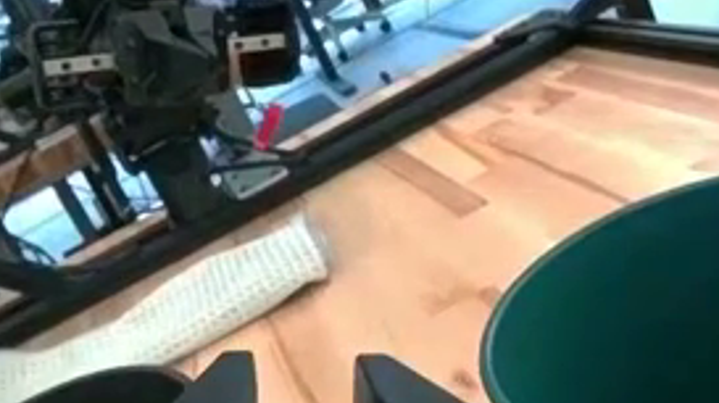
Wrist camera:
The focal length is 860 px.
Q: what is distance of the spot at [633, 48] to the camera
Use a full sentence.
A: The range from the camera to the spot at [633, 48] is 0.723 m.
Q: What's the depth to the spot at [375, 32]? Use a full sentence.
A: By my estimate, the spot at [375, 32] is 5.008 m from the camera.
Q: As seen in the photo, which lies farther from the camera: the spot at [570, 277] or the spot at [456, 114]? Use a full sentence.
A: In this photo, of the spot at [570, 277] and the spot at [456, 114], the more distant one is the spot at [456, 114].
